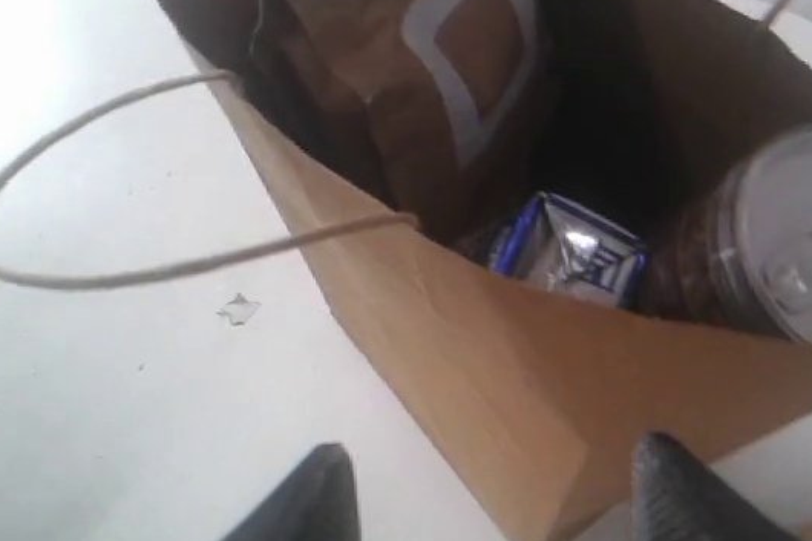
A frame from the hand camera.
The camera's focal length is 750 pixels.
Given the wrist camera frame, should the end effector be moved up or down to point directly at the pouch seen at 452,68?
Shift up, then it points at the pouch seen at 452,68.
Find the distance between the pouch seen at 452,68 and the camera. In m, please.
It's about 0.250 metres away.
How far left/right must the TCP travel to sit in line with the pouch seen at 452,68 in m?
Close to 0.009 metres left.
